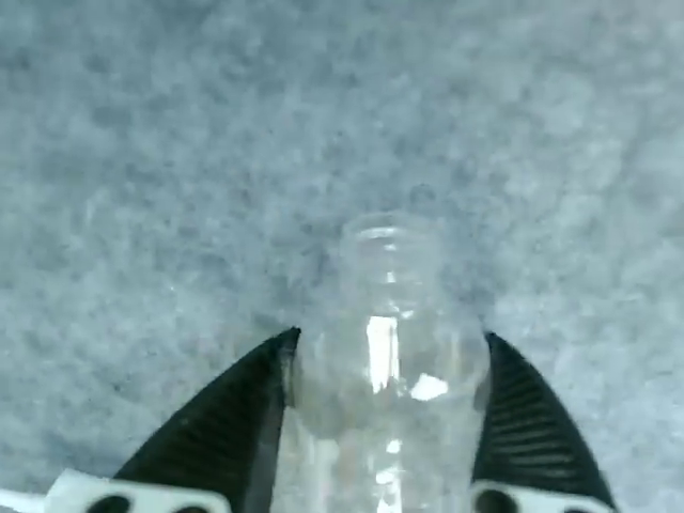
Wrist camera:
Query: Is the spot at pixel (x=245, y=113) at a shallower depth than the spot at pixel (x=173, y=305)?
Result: Yes
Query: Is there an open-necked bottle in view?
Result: Yes
